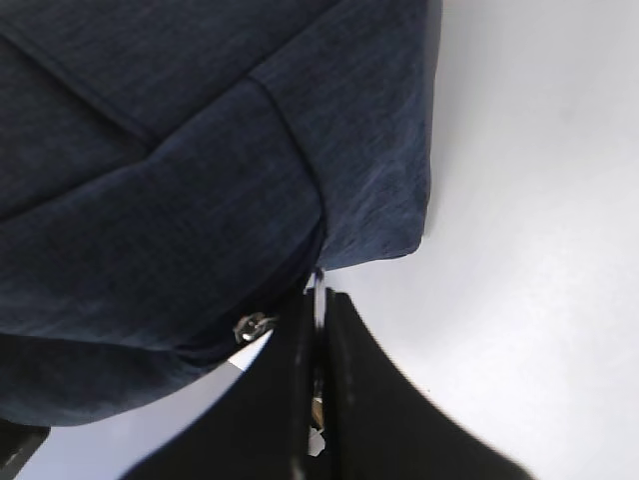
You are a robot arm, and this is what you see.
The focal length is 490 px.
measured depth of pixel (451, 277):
230 millimetres
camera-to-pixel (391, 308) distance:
274 millimetres
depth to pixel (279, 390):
77 millimetres
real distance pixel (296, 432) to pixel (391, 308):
214 millimetres
